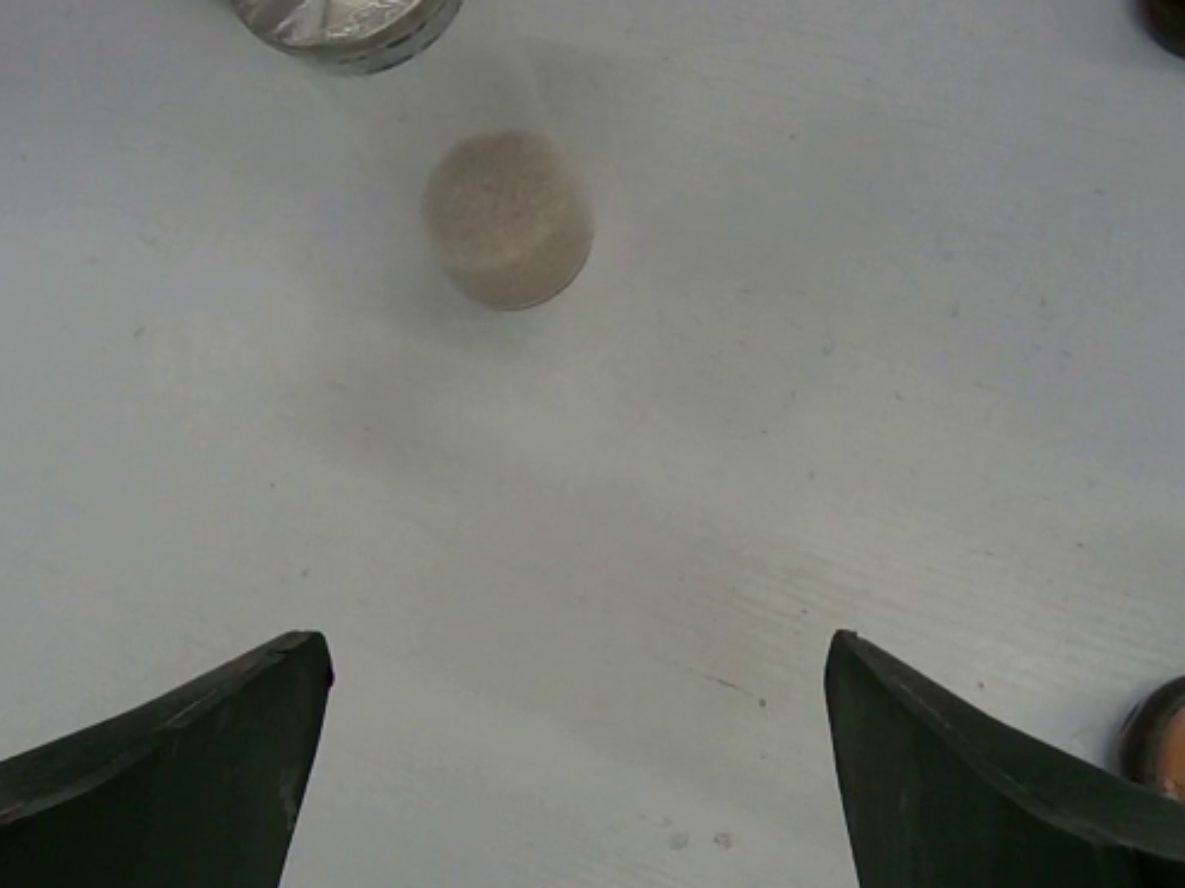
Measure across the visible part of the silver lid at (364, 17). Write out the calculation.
True size: about 5.5 cm
Endpoints: (240, 17), (451, 17)
Size in the image = 451 - 240 = 211 px
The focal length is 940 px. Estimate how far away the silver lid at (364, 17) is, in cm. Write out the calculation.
Depth = focal length * true size / size in the image = 940 * 5.5 / 211 = 24.5 cm
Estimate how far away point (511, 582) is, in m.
0.353
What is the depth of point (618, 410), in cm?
36.0
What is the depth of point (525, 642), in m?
0.347
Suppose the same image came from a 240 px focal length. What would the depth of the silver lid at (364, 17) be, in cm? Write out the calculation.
Depth = focal length * true size / size in the image = 240 * 5.5 / 211 = 6.3 cm
